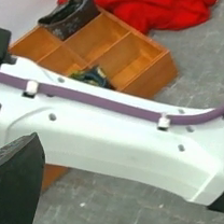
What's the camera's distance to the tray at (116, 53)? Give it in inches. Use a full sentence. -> The z-distance from the camera to the tray at (116, 53) is 27.9 inches.
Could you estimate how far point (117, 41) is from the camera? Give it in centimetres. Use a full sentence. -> In this image, the depth of point (117, 41) is roughly 70.0 centimetres.
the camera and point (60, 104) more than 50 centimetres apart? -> No
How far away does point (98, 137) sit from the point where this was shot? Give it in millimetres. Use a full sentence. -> Point (98, 137) lies at roughly 321 millimetres from the camera.
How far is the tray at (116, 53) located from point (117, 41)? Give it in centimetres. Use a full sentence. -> The distance separating the tray at (116, 53) and point (117, 41) is roughly 1.9 centimetres.
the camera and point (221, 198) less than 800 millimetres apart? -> Yes
